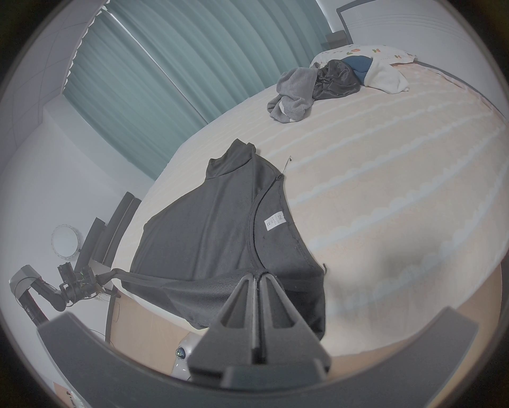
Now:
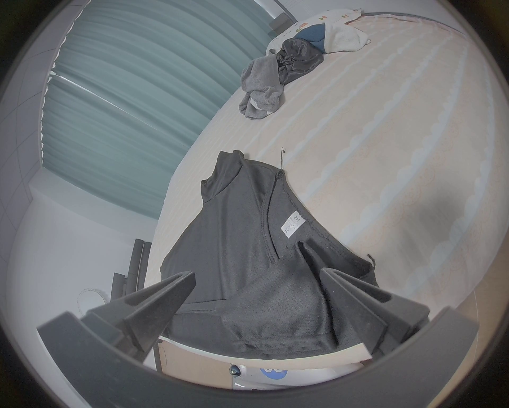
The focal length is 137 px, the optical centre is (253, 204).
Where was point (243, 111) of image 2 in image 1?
[270, 110]
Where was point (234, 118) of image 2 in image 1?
[259, 111]
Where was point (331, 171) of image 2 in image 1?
[321, 189]
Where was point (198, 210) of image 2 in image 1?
[199, 184]
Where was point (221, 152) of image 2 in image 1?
[237, 140]
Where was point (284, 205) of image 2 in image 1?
[273, 203]
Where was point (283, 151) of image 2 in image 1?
[290, 159]
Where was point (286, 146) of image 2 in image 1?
[294, 156]
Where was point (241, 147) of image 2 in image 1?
[256, 142]
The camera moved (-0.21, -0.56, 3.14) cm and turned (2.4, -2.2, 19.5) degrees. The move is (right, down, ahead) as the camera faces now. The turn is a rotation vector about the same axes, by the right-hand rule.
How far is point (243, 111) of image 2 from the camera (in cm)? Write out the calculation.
Same point in image 1: (270, 110)
Lens distortion: too large to triangulate
Depth by eye ≈ 44.3 cm
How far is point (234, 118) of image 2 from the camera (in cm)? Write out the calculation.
Same point in image 1: (259, 111)
Lens distortion: too large to triangulate
Depth by eye ≈ 55.9 cm
